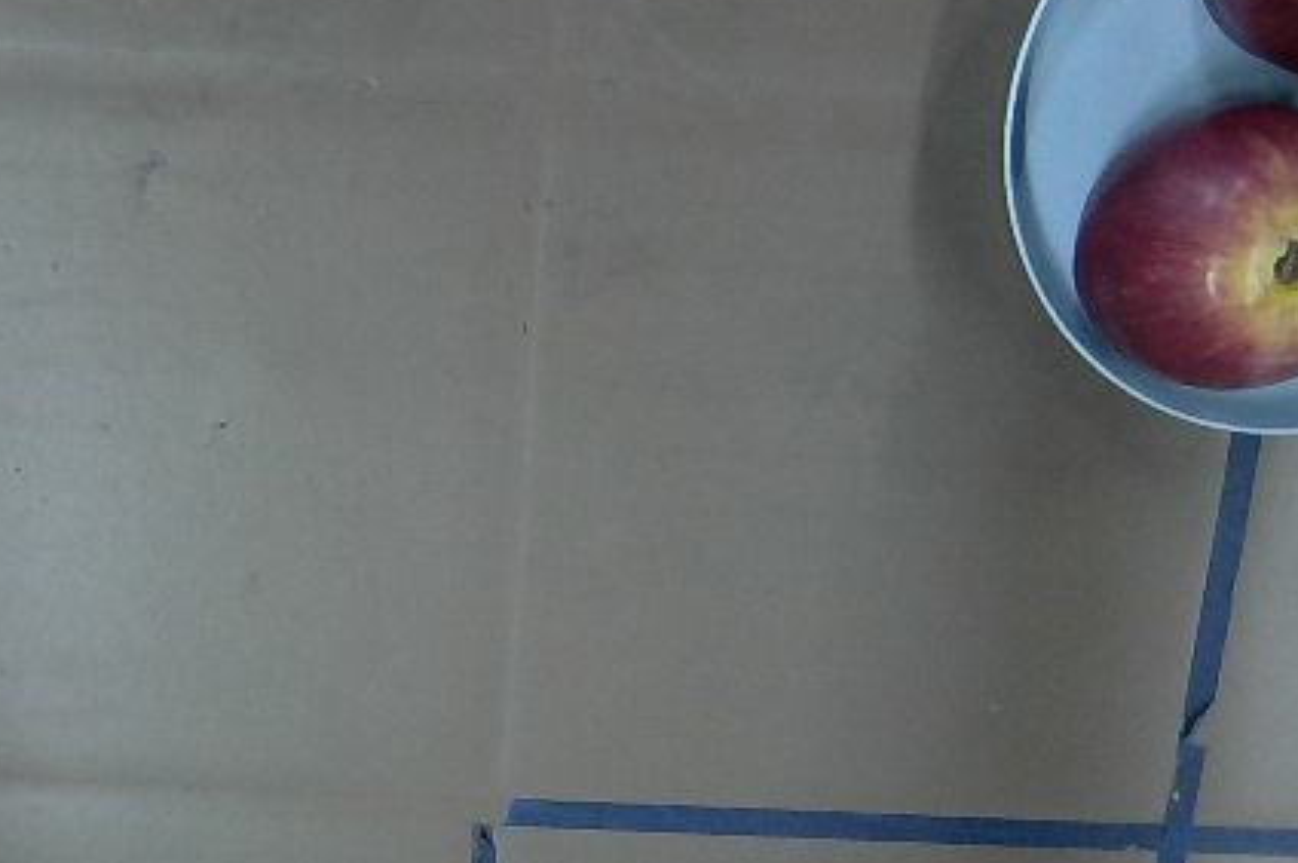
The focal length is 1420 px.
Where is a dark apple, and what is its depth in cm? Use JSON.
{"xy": [1241, 237], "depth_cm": 37.5}
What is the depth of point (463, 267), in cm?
44.0
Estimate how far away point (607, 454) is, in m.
0.453
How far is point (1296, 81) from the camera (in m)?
0.423
